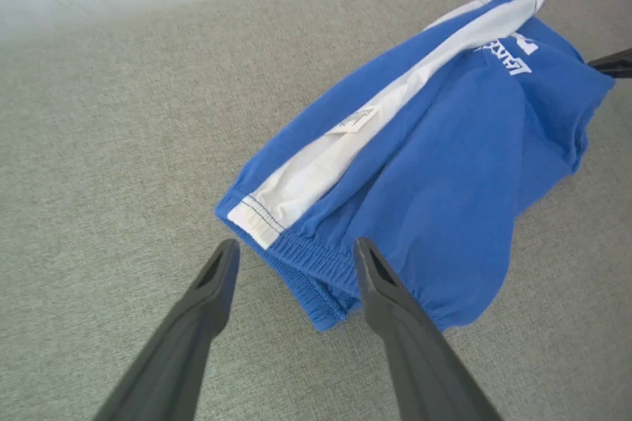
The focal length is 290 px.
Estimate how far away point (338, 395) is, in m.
0.173
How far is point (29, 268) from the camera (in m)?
0.162
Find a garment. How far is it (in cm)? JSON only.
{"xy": [410, 165], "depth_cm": 17.7}
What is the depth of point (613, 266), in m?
0.213
